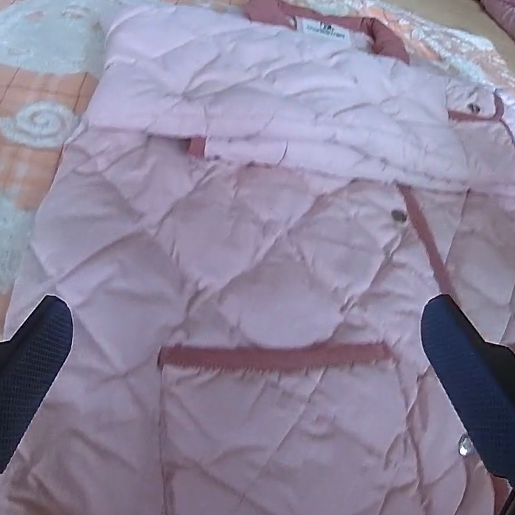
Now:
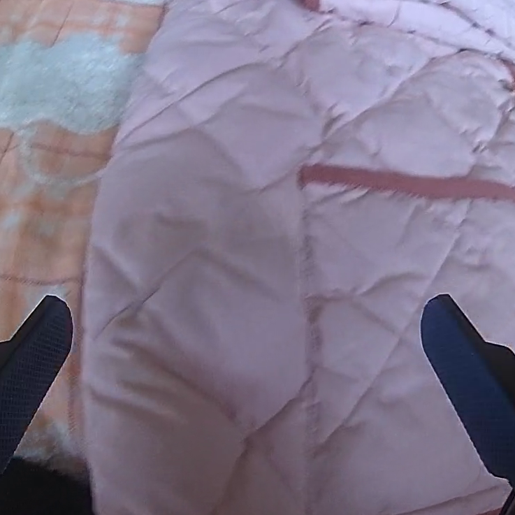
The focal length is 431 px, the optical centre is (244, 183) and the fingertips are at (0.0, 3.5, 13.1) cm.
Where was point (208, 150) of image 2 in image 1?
[79, 337]
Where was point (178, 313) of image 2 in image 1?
[56, 478]
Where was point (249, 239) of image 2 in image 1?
[111, 420]
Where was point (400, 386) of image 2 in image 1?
out of view
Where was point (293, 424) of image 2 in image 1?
out of view
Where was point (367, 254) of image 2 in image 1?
[215, 431]
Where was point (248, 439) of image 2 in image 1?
out of view
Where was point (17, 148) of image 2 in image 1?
out of view
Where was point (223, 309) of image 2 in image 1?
[91, 476]
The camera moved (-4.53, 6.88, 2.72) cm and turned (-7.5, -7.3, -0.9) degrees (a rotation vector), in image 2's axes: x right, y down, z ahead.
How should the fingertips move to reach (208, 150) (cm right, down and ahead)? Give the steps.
In image 1: (79, 337)
Lens distortion: too large to triangulate
Depth by eye ≈ 20.1 cm
Right of the camera = (x − centre x) × depth / focal length = (208 − 244) × 20.1 / 431 = -1.7 cm
Down from the camera = (y − centre y) × depth / focal length = (150 − 183) × 20.1 / 431 = -1.5 cm
Offset = (right, down, depth) − fingertips = (-1.7, -1.5, 20.1) − (0.0, 3.5, 13.1) = (-1.7, -5.0, 7.0) cm
Would the fingertips close on that exact spot? no
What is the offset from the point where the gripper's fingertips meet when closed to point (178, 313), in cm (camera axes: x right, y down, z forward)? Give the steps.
In image 1: (56, 478)
Lens distortion: too large to triangulate
Depth by eye ≈ 15.5 cm
Right of the camera ≈ -2.5 cm
Down from the camera ≈ 4.8 cm
Offset = (right, down, depth) − fingertips = (-2.5, 4.8, 15.5) − (0.0, 3.5, 13.1) = (-2.5, 1.3, 2.4) cm
Would the fingertips close on that exact spot? no
